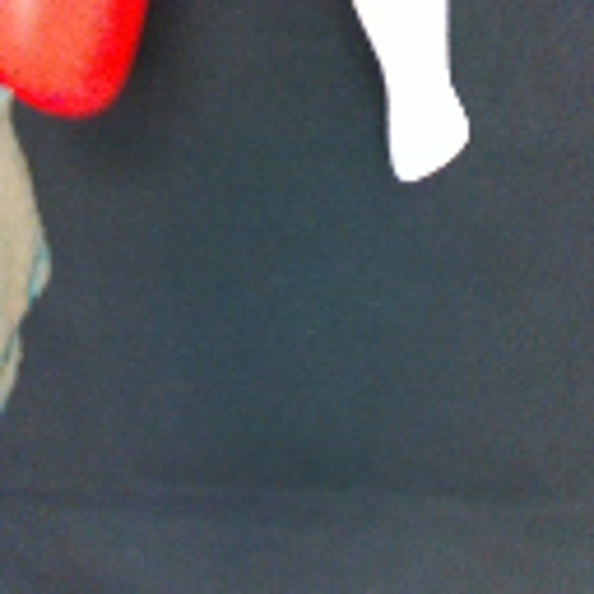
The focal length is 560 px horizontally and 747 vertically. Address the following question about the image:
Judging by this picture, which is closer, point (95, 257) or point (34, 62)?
point (34, 62)

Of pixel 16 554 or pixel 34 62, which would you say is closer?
pixel 34 62

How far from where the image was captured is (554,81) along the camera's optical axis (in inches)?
7.80

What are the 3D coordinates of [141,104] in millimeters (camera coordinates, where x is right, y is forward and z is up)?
(-54, 198, 52)

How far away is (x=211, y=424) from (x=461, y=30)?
0.493 ft

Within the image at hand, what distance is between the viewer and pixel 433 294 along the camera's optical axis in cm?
22.4

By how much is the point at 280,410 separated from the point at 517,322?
10.1 centimetres

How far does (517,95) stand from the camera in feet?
0.653

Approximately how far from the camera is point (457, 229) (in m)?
0.215

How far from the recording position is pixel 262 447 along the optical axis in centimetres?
24.7

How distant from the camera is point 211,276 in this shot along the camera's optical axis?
0.719 ft

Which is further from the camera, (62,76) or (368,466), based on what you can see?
(368,466)

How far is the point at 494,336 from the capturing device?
23.1 centimetres

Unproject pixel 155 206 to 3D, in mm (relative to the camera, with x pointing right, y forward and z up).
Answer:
(-52, 210, 27)

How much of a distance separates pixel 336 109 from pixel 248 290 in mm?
62

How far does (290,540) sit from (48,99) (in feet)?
0.579

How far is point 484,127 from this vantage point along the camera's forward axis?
0.664 feet

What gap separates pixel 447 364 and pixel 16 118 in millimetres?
178

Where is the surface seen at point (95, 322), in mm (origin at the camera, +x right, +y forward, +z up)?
(-79, 224, -6)

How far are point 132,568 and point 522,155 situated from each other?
8.50 inches

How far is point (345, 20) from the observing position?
191 mm
